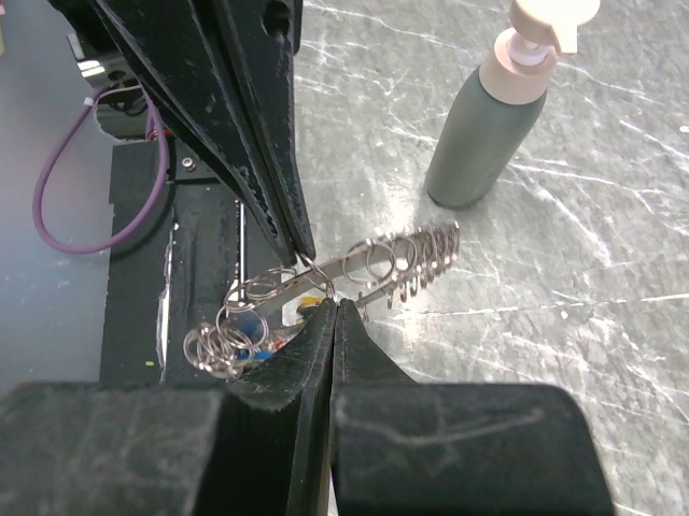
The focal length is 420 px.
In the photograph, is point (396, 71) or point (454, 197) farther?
point (396, 71)

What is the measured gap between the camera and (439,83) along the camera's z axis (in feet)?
1.516

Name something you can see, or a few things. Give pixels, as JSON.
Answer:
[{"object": "keyring", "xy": [415, 256]}]

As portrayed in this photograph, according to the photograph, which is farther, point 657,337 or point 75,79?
point 75,79

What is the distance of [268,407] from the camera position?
0.043 meters

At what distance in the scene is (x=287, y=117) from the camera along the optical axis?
0.121 metres

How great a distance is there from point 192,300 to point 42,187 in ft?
0.637

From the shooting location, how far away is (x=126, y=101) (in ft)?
1.442

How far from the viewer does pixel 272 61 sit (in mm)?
112

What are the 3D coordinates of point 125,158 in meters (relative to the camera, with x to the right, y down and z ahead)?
(-0.227, -0.098, 0.421)

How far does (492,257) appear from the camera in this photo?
0.399m

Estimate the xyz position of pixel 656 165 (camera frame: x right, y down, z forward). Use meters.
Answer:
(0.315, -0.094, 0.433)

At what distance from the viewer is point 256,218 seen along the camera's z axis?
0.457ft

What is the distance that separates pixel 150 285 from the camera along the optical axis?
38.0cm

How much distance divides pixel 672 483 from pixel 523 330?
163 millimetres

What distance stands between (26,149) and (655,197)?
0.638m

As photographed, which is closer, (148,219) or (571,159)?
(148,219)
